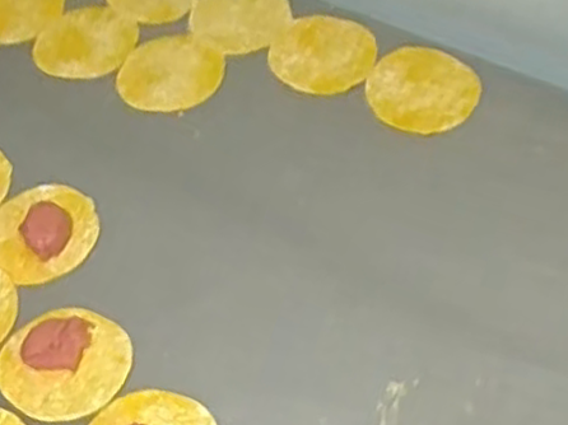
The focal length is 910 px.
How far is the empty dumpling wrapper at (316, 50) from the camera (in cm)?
72.1
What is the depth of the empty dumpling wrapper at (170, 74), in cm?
72.4
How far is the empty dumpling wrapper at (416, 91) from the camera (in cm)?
69.0
